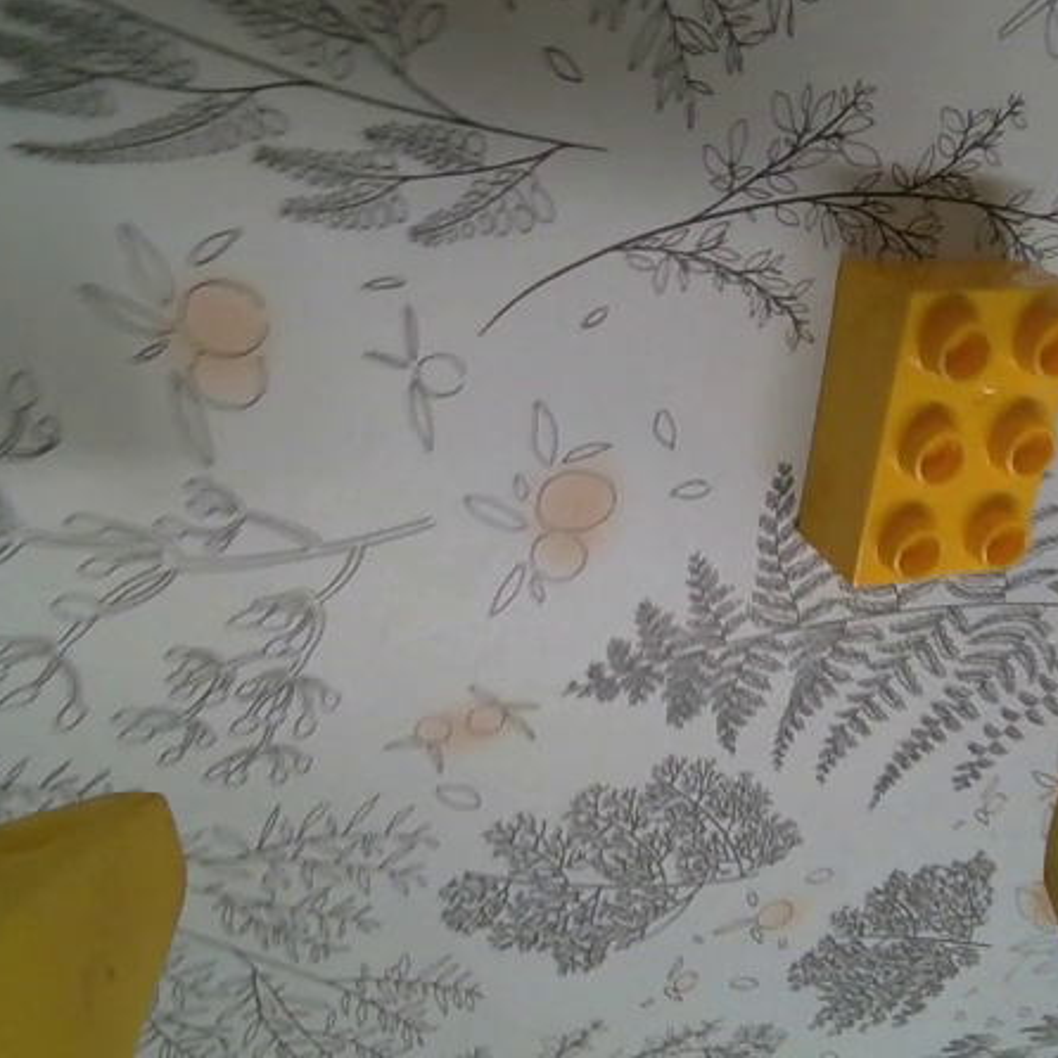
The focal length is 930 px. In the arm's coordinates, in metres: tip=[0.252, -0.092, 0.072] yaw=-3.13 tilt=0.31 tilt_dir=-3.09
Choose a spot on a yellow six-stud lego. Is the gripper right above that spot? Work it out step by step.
Yellow six-stud lego: pixel (954, 359)
Spot straight below the gripper: (491, 553)
Gap right in the picture ≈ 0.064 m
Gap up in the picture ≈ 0.030 m
Picture right, in the arm's axes = (cos(yaw), sin(yaw)) = (cos(-3.13), sin(-3.13)) = (-1.000, -0.012)
Picture up, in the arm's axes = (-sin(yaw), cos(yaw)) = (0.012, -1.000)
Move = gap right × picture right + gap up × picture up = 0.064 × (-1.000, -0.012) + 0.030 × (0.012, -1.000) = (-0.064, -0.031) m
Goal = tip + move = (0.252, -0.092) + (-0.064, -0.031) = (0.188, -0.123) m
Length of the move = √((-0.064)² + (-0.031)²) = 0.071 m
Lined up (within 0.02 m)? 0.071 ≥ 0.02, so no
